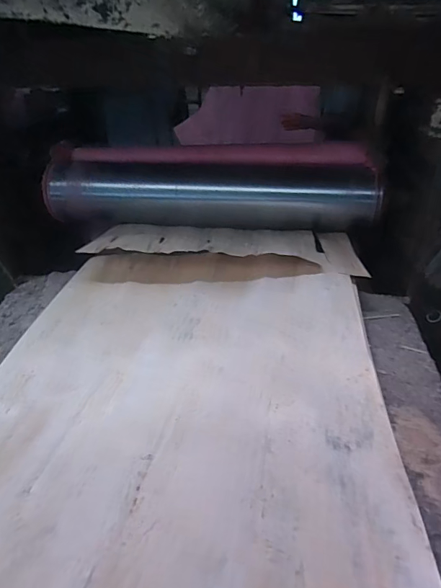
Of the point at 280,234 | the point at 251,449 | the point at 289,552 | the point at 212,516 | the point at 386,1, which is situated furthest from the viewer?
the point at 280,234

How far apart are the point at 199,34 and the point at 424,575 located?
1.20m

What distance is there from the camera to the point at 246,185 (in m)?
1.33

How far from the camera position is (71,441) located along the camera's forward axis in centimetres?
73.5

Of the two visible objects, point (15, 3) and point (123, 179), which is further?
point (123, 179)

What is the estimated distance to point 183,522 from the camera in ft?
1.68

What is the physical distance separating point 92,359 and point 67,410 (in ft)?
0.53

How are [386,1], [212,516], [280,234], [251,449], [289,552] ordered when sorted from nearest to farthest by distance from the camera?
[289,552]
[212,516]
[251,449]
[386,1]
[280,234]

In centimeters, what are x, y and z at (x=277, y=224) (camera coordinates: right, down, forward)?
(19.5, -24.0, 140.7)

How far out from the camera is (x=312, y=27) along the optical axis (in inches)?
43.52

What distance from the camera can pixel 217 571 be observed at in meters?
0.43

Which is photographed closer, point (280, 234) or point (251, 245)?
point (251, 245)

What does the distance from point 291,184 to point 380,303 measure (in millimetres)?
462

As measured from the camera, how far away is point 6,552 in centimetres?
52.8

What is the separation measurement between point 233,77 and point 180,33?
0.607 ft

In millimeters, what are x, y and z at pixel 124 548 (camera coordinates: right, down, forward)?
(-117, 309, 496)

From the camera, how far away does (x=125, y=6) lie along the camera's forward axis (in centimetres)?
100.9

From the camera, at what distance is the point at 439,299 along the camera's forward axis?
1.22 meters

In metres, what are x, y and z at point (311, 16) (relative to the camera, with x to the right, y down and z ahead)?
(0.243, -0.740, 1.089)

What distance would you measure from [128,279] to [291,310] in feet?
1.72

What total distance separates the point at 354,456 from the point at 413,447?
313 millimetres

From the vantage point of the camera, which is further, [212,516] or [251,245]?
[251,245]

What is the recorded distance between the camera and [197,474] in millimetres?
593
